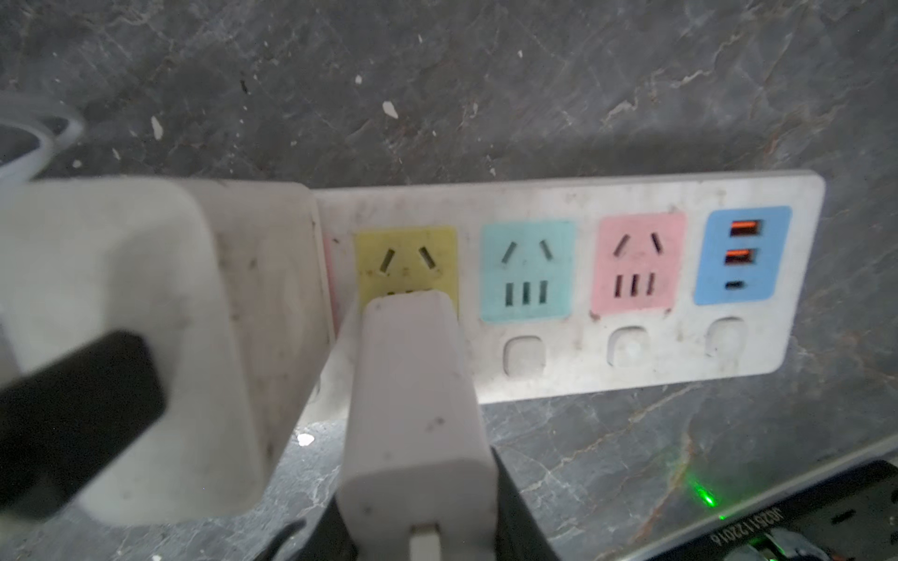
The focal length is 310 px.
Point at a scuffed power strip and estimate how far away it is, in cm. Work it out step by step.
Position in the image: (615, 283)
Endpoints: (568, 180), (577, 393)
Apparent size = sqrt((577 - 568)^2 + (393 - 180)^2) = 213 px
True size: about 7.8 cm
Depth = focal length * true size / apparent size = 310 * 7.8 / 213 = 11.4 cm
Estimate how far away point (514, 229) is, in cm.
10.8
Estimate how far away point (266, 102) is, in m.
0.116
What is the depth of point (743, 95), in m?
0.135
